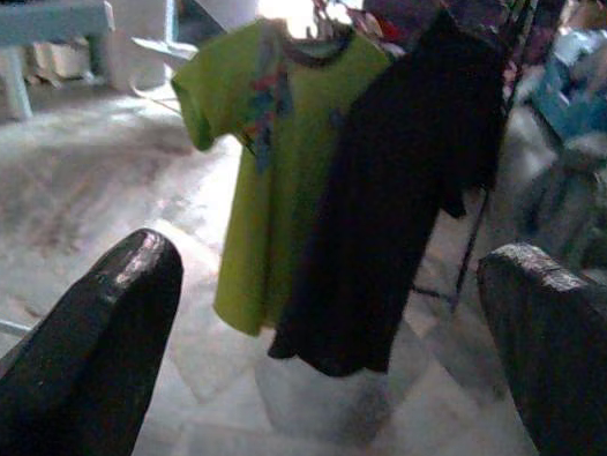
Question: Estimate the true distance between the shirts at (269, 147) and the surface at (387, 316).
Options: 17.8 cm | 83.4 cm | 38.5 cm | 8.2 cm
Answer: 38.5 cm

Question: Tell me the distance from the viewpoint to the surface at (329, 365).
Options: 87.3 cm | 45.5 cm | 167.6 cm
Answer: 87.3 cm

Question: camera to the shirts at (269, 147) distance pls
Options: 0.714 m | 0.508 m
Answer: 0.714 m

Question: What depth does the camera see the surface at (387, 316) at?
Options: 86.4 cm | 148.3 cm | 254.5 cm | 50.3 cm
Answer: 86.4 cm

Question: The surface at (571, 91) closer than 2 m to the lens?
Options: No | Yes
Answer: Yes

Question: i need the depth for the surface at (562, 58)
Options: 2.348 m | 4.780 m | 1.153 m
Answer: 1.153 m

